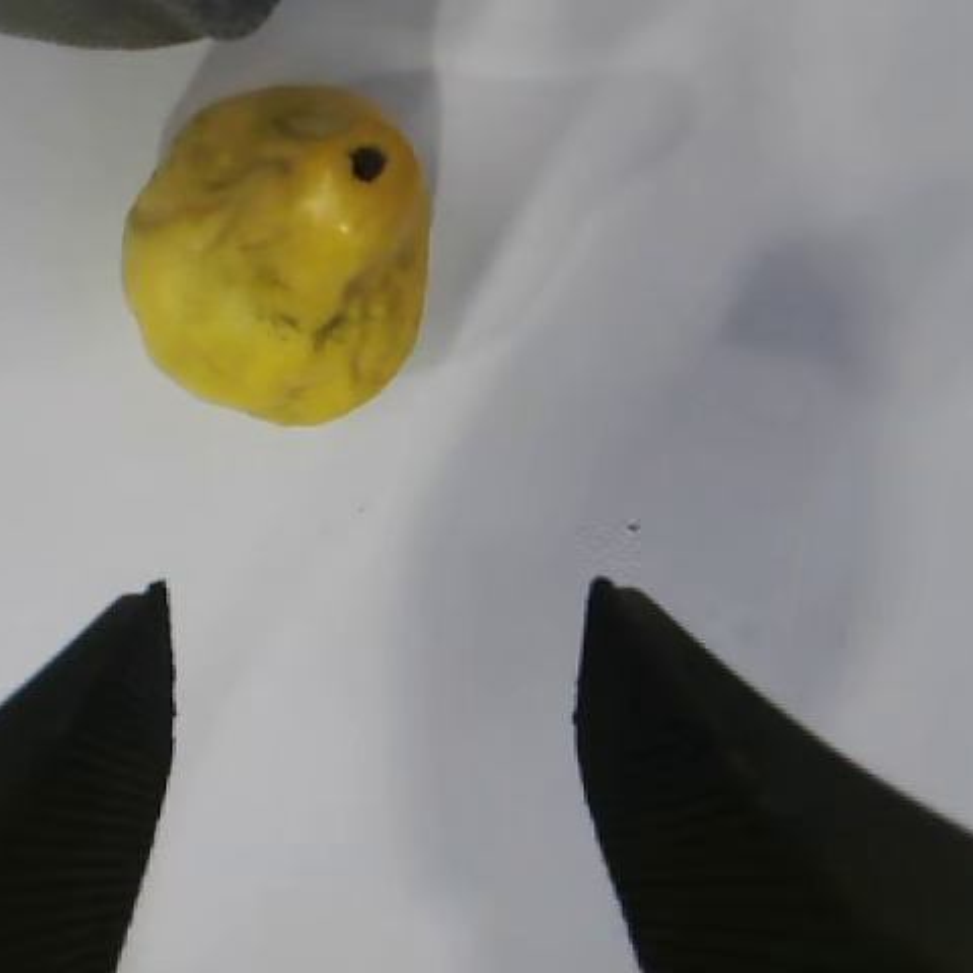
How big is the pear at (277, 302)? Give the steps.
Real span ≈ 7.1 cm
Edges: (277, 86), (277, 422)
Span in pixels = 422 - 86 = 336 px
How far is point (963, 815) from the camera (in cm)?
31.5
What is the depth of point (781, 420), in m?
0.281
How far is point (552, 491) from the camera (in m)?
0.275
